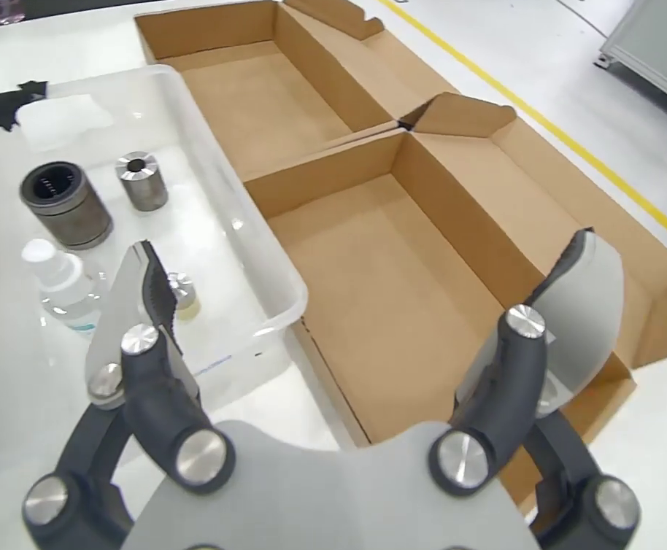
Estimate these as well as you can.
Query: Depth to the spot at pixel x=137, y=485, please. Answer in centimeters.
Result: 26.4 cm
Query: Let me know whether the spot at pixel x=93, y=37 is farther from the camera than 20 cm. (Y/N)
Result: Y
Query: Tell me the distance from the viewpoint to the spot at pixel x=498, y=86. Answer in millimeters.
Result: 1766 mm
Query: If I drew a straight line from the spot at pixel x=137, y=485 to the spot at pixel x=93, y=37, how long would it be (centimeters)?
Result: 60.0 cm
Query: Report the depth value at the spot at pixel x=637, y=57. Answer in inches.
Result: 80.5 in
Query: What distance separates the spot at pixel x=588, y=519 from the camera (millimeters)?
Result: 68 mm
